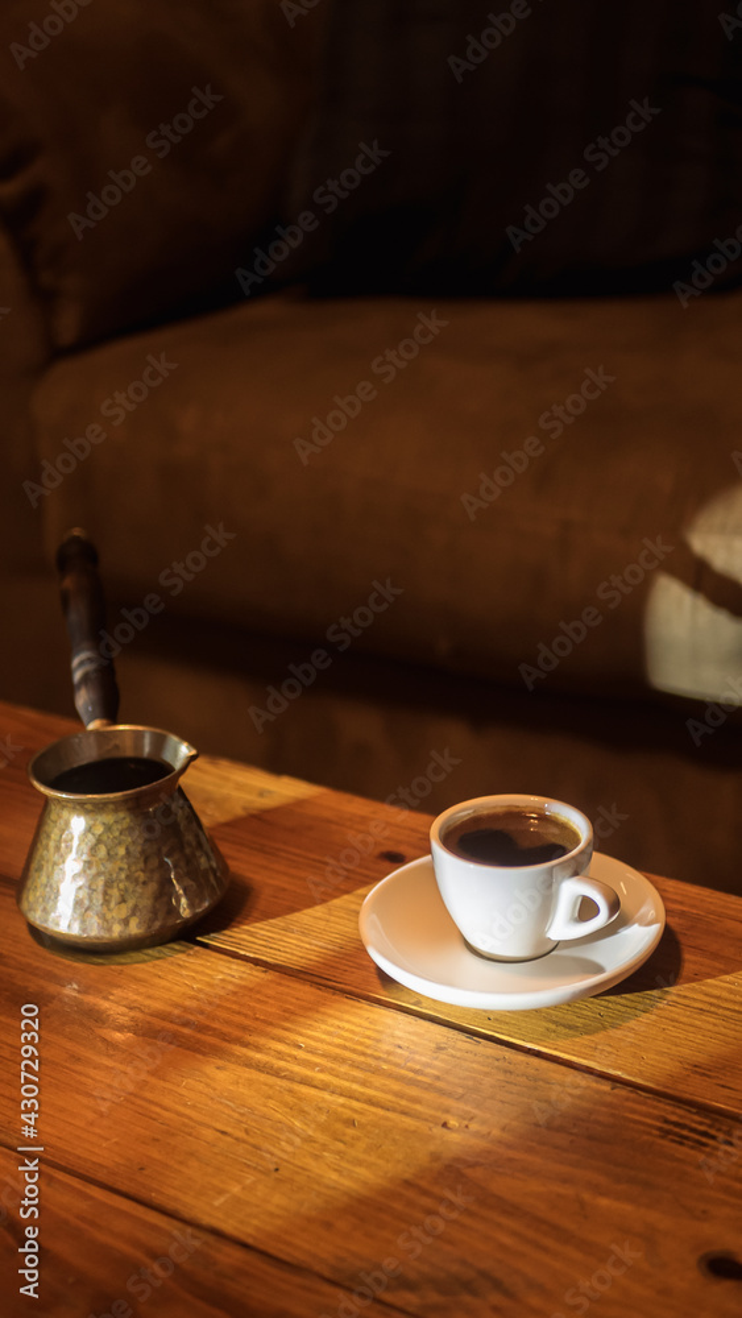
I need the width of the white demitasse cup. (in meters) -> The width across the white demitasse cup works out to 0.073 m.
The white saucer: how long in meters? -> The actual length of the white saucer is close to 0.113 m.
